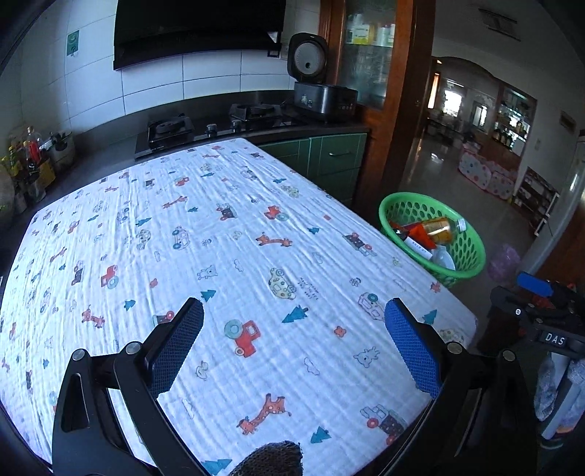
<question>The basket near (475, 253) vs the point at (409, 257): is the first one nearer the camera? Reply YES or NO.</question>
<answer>NO.</answer>
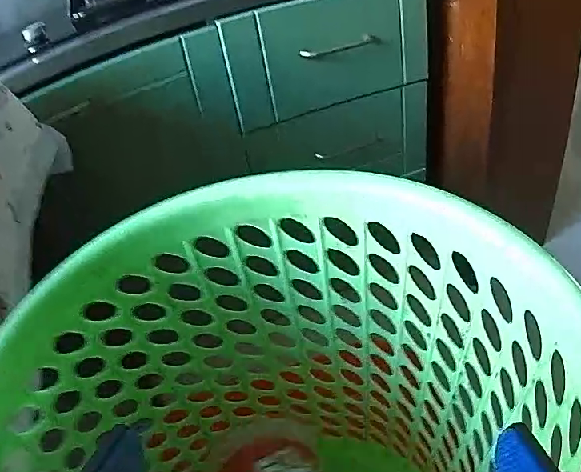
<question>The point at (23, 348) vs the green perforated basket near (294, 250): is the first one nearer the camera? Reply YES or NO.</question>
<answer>YES.</answer>
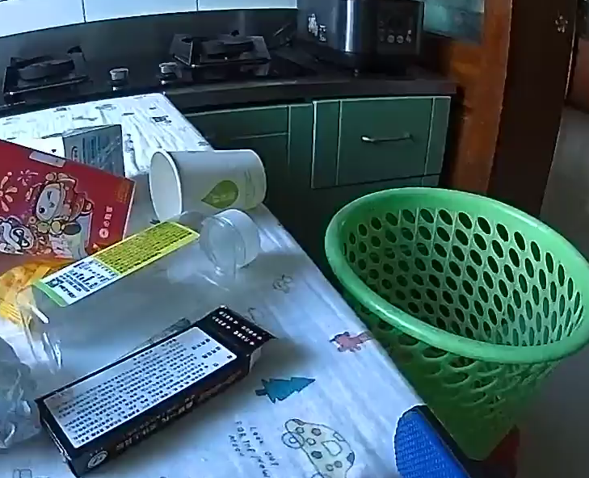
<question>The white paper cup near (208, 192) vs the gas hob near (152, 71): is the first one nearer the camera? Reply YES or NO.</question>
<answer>YES.</answer>
